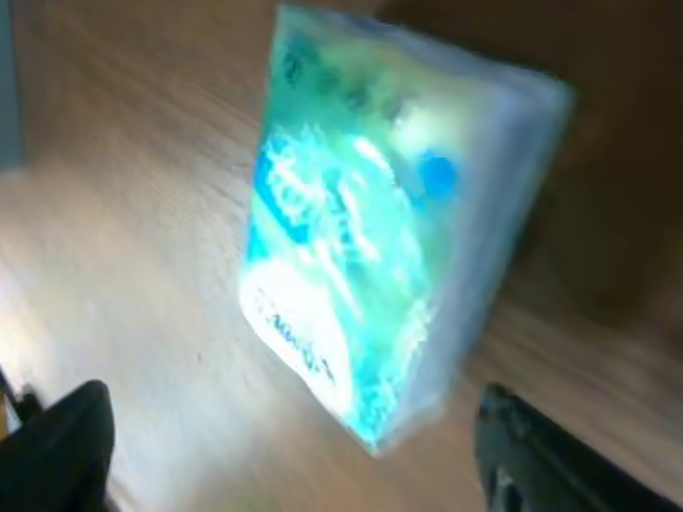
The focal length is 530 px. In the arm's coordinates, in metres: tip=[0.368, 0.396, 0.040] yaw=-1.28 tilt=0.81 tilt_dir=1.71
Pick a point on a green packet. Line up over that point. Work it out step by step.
Green packet: pixel (414, 127)
Going straight down, the gripper lands at: (342, 377)
Gap right in the image ≈ 0.012 m
Gap up in the image ≈ 0.051 m
Image right, in the arm's axes = (cos(yaw), sin(yaw)) = (cos(-1.28), sin(-1.28)) = (0.287, -0.958)
Image up, in the arm's axes = (-sin(yaw), cos(yaw)) = (0.958, 0.287)
Move = gap right × image right + gap up × image up = 0.012 × (0.287, -0.958) + 0.051 × (0.958, 0.287) = (0.052, 0.003) m
New position = tip + move = (0.368, 0.396) + (0.052, 0.003) = (0.420, 0.399) m
Length of the move = √(0.052² + 0.003²) = 0.052 m
Lined up before moving (within 0.02 m)? 0.052 ≥ 0.02, so no
